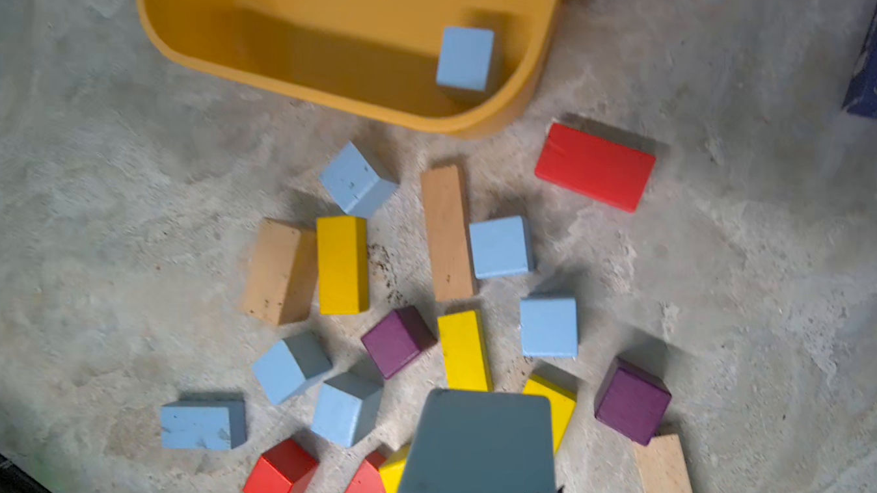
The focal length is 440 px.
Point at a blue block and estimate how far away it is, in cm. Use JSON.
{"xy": [358, 183], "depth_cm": 26.1}
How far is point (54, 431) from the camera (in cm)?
36.6
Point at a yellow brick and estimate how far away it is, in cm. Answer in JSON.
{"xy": [341, 232], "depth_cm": 28.2}
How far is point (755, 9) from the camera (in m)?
0.24
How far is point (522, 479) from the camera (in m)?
0.08
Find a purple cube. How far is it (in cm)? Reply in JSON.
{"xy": [632, 402], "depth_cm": 22.6}
